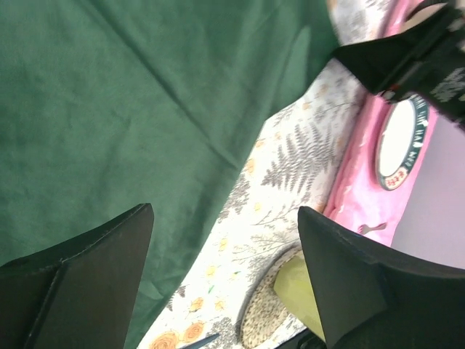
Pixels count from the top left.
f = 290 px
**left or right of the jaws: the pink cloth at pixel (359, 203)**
right

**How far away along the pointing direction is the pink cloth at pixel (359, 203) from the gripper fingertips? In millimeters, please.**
213

